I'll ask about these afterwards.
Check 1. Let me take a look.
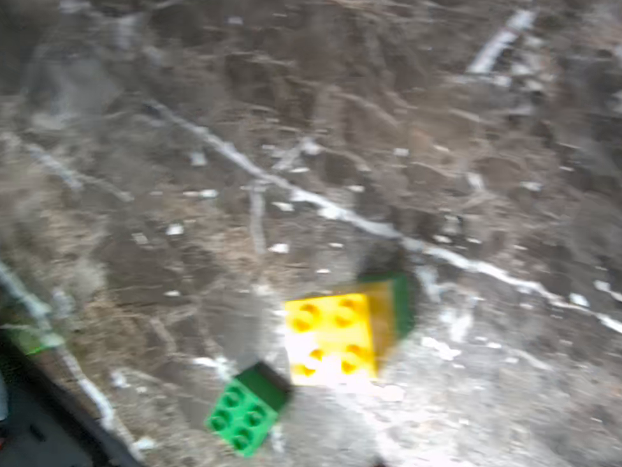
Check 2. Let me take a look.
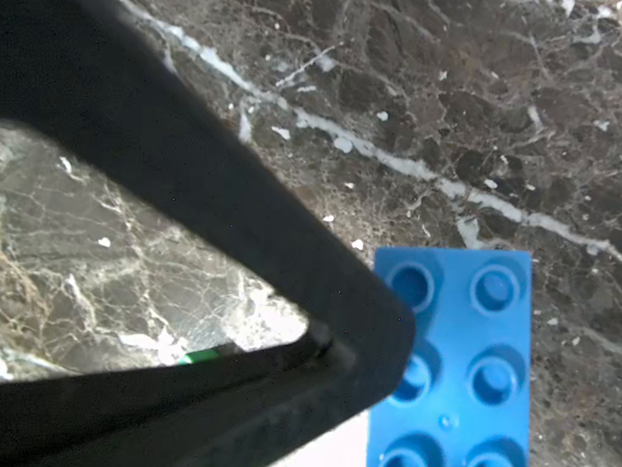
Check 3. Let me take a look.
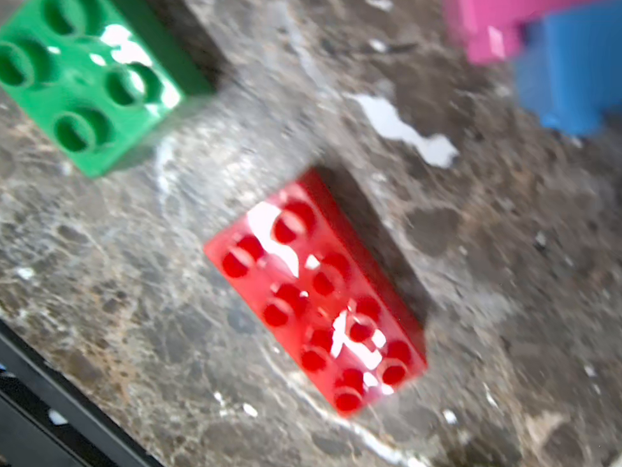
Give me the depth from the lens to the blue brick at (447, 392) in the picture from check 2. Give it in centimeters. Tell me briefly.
Estimated at 7.8 cm.
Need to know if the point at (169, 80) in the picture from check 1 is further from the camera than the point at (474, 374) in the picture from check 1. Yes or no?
Yes
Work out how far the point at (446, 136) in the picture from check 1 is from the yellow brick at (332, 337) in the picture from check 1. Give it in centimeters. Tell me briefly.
Roughly 11.3 cm in a straight line.
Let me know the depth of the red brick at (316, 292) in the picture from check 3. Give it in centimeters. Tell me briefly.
Roughly 11.6 cm from the viewpoint.
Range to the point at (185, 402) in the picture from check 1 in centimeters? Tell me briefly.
Estimated at 29.2 cm.
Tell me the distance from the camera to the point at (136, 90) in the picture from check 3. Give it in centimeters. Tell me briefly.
I'd estimate 11.4 cm.
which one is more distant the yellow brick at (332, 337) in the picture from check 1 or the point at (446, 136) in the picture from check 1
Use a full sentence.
I think the point at (446, 136) in the picture from check 1.
